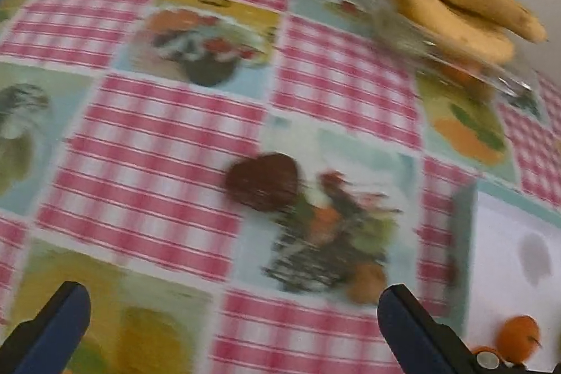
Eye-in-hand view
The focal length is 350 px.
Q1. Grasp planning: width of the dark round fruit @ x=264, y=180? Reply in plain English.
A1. Side to side, the width of the dark round fruit @ x=264, y=180 is about 4.4 cm.

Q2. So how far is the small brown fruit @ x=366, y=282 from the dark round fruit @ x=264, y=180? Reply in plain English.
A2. As the crow flies, the small brown fruit @ x=366, y=282 to the dark round fruit @ x=264, y=180 is 9.1 cm.

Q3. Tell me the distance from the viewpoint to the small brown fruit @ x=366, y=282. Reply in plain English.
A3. The camera sees the small brown fruit @ x=366, y=282 at a depth of 19.7 cm.

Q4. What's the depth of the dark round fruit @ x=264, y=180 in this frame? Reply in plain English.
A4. The z-distance from the camera to the dark round fruit @ x=264, y=180 is 19.2 cm.

